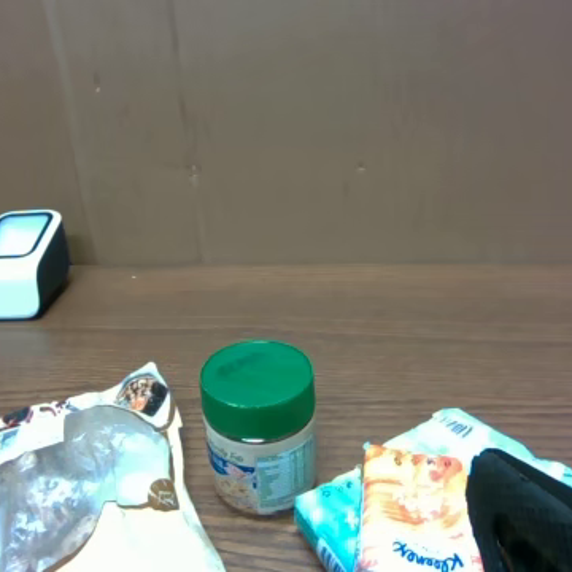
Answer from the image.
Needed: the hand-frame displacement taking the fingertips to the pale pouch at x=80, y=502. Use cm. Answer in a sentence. Seen from the gripper's frame, the fingertips reach the pale pouch at x=80, y=502 by moving 8.2 centimetres left, 16.2 centimetres down and 14.0 centimetres forward.
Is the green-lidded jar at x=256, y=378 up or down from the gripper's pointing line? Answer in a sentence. For pointing at the green-lidded jar at x=256, y=378, the required vertical shift in the gripper's own frame is down.
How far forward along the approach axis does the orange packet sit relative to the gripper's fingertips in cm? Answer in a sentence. Along where the gripper points, the separation between its tips and the orange packet is 9.1 centimetres.
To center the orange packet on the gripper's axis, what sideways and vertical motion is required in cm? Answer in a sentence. To aim the arm at the orange packet, jog it 8.6 centimetres right and 12.8 centimetres down.
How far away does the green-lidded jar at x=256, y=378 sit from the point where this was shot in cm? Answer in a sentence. The green-lidded jar appears at a camera distance of 29.2 centimetres.
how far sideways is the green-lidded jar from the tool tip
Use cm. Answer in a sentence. The arm's lateral step to align the jaws with the green-lidded jar is 1.8 centimetres right.
